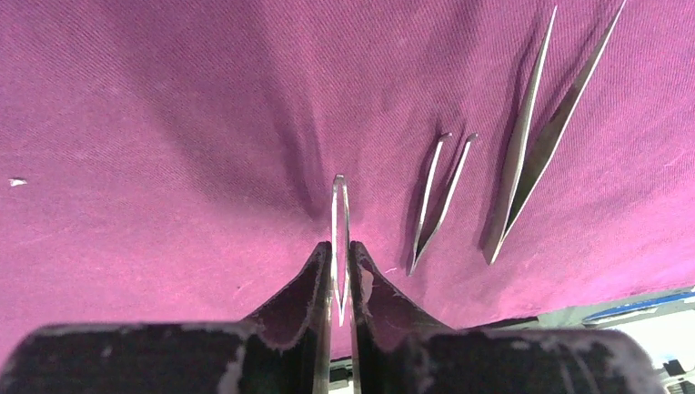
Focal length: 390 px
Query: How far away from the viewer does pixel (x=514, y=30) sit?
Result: 9.8 centimeters
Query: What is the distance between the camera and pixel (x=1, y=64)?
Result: 8.2 centimeters
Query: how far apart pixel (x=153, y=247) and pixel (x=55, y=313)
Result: 7.3 centimeters
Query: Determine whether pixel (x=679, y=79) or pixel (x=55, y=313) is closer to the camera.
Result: pixel (x=679, y=79)
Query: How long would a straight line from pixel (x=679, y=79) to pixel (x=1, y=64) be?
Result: 18.1 centimeters
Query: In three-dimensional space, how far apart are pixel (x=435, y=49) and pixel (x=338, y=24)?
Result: 2.6 centimeters
